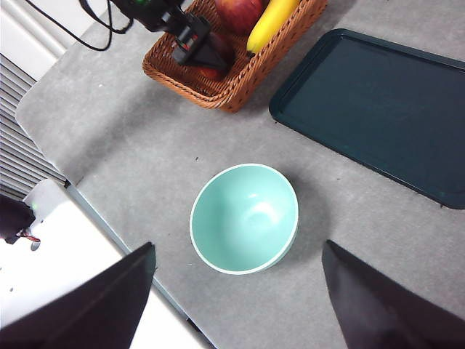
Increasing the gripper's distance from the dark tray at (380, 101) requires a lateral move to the left.
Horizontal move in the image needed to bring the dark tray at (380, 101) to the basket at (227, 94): left.
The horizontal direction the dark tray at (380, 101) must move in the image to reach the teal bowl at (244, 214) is left.
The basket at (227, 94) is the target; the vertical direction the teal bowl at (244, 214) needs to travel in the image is up.
